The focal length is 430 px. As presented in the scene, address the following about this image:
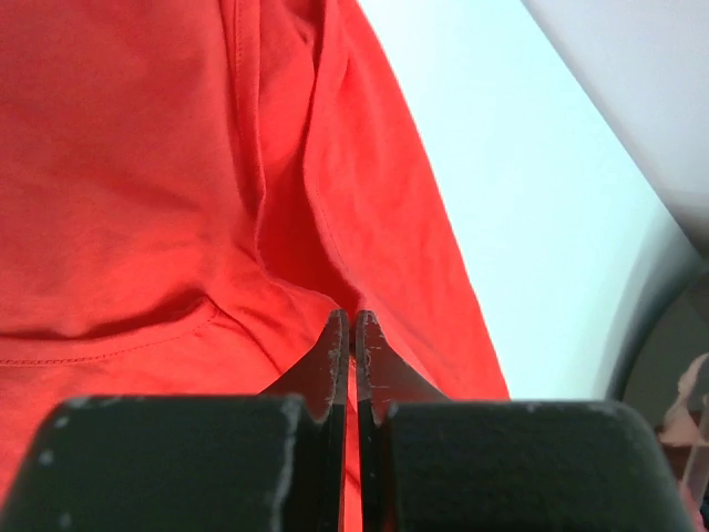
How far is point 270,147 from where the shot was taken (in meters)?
0.197

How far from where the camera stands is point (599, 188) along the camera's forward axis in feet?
1.339

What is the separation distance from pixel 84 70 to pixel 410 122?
0.160 meters

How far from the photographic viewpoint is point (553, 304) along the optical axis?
1.321ft

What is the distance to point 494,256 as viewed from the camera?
0.335 m

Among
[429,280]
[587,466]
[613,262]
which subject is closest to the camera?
[587,466]

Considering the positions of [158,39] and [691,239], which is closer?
[158,39]

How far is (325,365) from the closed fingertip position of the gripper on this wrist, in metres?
0.054

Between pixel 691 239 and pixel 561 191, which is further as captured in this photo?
pixel 691 239

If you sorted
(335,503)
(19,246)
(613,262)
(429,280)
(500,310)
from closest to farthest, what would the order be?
(335,503) → (19,246) → (429,280) → (500,310) → (613,262)

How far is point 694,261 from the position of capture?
23.67 inches

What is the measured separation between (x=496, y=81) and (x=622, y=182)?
223 mm

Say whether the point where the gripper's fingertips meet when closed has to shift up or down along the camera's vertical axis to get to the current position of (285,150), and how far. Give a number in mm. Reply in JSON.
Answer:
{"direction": "up", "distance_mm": 71}

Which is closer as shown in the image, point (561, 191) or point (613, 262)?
point (561, 191)

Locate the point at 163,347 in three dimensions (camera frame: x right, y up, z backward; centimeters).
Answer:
(-8.6, -3.7, -19.1)

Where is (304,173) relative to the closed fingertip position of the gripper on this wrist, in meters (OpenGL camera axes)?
(-0.023, 0.061, -0.055)

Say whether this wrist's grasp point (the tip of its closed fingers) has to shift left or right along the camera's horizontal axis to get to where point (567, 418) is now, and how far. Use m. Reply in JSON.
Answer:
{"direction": "right", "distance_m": 0.018}

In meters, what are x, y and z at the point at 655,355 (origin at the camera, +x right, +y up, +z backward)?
(0.347, -0.106, -0.497)

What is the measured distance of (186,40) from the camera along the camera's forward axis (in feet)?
0.551

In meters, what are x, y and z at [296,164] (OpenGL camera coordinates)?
(-0.029, 0.047, -0.205)

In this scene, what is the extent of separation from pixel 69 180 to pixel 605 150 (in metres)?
0.419

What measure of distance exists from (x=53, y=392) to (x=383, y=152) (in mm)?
193

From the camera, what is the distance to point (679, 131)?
0.365 metres

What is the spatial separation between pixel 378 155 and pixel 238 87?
87mm

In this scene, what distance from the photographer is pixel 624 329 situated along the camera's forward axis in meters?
0.514

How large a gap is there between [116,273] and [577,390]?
1.554 feet

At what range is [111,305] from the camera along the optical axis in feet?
0.583
